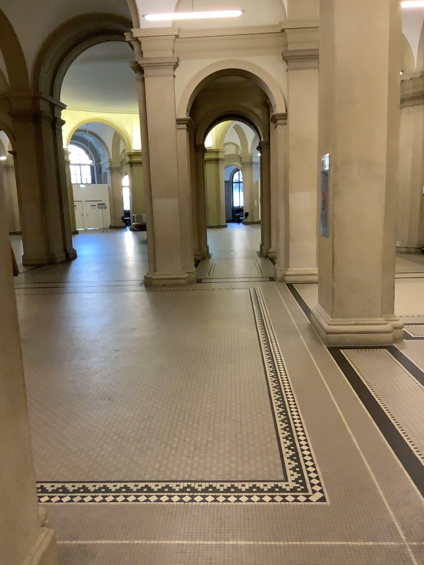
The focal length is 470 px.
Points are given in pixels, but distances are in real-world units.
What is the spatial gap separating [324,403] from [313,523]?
1.39 meters

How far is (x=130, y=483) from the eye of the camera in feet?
8.91

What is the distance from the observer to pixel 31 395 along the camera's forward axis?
3990 mm

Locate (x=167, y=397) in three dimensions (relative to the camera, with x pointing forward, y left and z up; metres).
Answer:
(3.91, 0.36, -1.01)

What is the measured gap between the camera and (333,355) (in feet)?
15.6

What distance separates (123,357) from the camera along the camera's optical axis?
4.89 meters

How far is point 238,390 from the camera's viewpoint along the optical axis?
13.1 ft

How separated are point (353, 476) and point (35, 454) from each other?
78.1 inches

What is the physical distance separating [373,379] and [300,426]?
43.8 inches

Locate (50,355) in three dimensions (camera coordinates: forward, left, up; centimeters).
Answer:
(498, 170, -84)

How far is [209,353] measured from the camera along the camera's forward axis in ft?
16.3

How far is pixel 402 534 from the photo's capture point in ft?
7.37

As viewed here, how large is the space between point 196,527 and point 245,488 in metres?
0.41

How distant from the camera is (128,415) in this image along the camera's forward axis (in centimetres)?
360

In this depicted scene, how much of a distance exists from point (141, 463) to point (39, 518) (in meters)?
0.94

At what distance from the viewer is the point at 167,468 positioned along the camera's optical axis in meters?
2.87

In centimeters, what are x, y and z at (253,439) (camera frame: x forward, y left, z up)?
(317, -29, -110)
